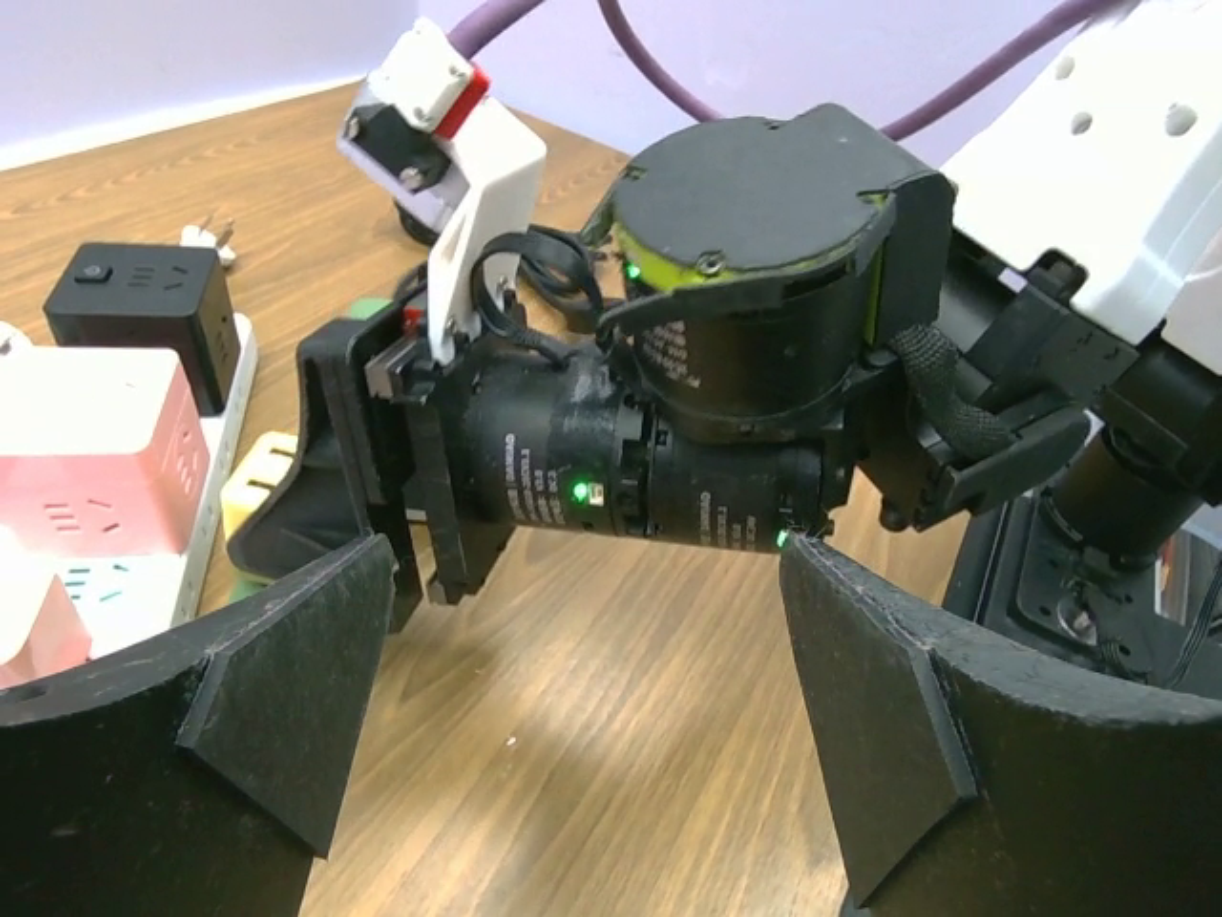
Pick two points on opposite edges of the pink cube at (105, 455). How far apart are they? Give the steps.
Actual size ≈ 8.1 cm
Edges: (105, 348), (105, 554)
Size in pixels = 554 − 348 = 206 px
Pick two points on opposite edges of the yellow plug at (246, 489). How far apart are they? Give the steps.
Actual size ≈ 4.2 cm
Edges: (221, 524), (289, 434)
Size in pixels = √((289 − 221)² + (524 − 434)²) = 113 px
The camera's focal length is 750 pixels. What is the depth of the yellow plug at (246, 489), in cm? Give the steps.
Distance = focal length × actual size ÷ size in pixels = 750 × 4.2 ÷ 113 = 27.9 cm
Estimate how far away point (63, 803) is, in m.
0.062
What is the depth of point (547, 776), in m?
0.291
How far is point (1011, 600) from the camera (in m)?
0.386
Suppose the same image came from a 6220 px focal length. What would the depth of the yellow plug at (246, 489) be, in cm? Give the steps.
Distance = focal length × actual size ÷ size in pixels = 6220 × 4.2 ÷ 113 = 231.2 cm
